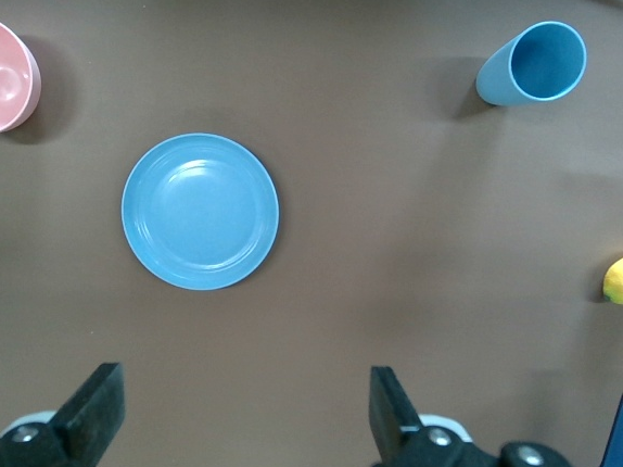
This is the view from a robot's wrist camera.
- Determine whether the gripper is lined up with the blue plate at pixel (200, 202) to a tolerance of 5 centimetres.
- no
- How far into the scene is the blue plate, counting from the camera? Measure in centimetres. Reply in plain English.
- I'd say 54.8 centimetres.
